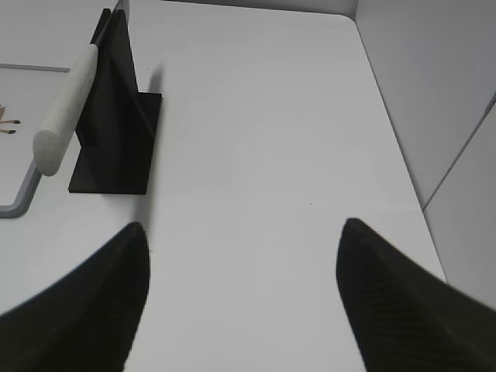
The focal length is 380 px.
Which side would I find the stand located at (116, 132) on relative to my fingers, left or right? left
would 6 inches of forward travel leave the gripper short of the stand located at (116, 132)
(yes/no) yes
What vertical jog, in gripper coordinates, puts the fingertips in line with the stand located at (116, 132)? 2.0 inches down
